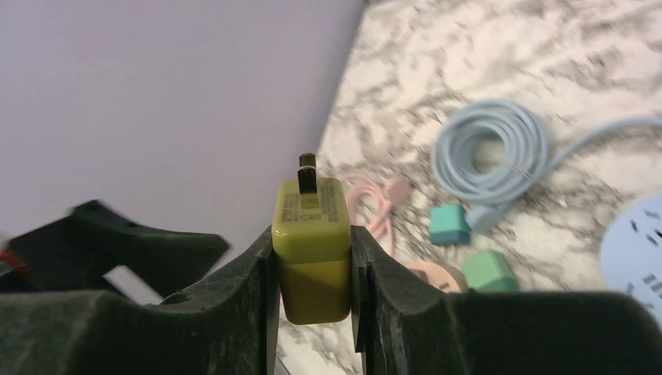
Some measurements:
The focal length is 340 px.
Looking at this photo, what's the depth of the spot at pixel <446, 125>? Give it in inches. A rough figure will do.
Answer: Close to 15 in.
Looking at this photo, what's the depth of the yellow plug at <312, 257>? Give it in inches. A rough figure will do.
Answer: Close to 4 in.
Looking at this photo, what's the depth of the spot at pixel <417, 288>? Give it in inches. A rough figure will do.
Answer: Close to 3 in.
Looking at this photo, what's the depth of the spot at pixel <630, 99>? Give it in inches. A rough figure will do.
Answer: Close to 12 in.
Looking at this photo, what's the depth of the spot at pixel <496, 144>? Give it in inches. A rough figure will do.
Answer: Close to 16 in.
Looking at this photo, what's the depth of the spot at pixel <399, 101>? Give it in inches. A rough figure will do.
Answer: Close to 21 in.
